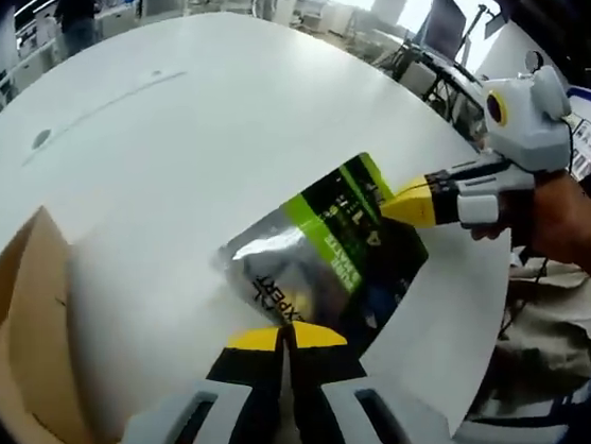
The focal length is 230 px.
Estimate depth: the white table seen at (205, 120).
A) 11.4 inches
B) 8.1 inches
B) 8.1 inches
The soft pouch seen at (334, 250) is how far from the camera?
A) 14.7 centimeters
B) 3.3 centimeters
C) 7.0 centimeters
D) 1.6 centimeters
A) 14.7 centimeters
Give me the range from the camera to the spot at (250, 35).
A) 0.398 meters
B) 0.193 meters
A) 0.398 meters
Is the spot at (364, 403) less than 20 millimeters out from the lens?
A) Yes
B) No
B) No
